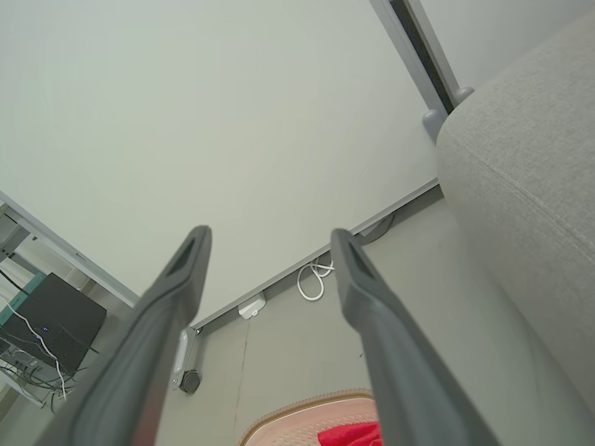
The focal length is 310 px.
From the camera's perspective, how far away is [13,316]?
1456 mm

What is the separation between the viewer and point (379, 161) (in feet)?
2.443

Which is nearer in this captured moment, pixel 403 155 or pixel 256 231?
pixel 403 155

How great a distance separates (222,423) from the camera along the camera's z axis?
2.456 feet

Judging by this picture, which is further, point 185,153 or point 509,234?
point 185,153

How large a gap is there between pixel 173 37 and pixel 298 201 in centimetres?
44.9

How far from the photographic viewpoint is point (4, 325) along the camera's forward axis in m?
1.396

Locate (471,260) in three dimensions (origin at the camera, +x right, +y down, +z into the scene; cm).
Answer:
(35.9, 7.8, 65.5)

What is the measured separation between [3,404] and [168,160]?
2.741 metres

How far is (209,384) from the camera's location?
0.880 m

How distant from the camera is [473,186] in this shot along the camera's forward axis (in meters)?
0.355

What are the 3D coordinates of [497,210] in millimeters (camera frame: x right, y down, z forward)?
(198, -13, 315)

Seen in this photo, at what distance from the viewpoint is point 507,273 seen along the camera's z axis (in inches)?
13.61

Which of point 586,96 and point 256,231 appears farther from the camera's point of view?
point 256,231

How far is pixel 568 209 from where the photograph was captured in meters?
0.237

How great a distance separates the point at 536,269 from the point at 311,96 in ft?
1.726

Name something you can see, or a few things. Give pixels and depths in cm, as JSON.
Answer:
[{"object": "seat", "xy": [568, 180], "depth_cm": 24.5}]

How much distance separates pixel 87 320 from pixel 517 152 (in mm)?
2385
